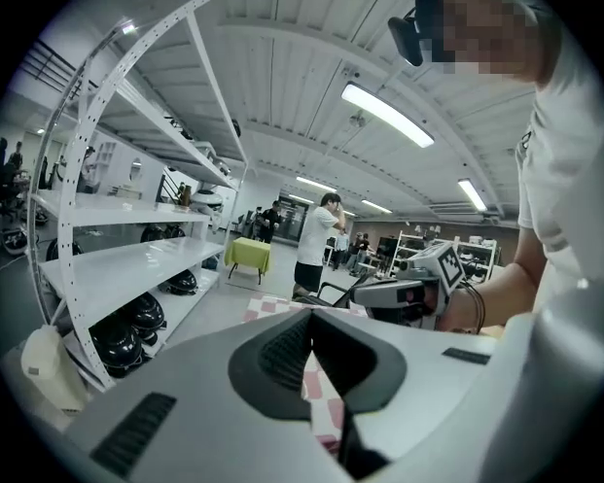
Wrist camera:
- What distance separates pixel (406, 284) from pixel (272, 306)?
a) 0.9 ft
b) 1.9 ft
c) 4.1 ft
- b)
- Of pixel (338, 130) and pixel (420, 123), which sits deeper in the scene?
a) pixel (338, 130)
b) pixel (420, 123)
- a)
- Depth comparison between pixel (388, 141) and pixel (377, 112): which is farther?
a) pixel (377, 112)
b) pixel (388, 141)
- b)
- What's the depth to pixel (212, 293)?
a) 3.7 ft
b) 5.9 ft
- b)
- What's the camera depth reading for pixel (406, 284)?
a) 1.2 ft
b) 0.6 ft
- b)
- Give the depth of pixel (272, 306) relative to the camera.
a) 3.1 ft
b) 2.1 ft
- b)
